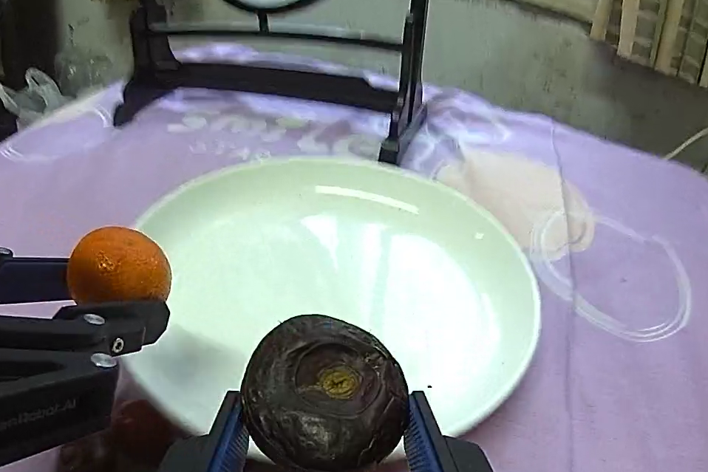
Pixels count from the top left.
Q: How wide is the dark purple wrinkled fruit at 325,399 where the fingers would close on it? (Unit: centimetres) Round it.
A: 4 centimetres.
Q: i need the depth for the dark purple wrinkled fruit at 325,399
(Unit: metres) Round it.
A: 0.11 metres.
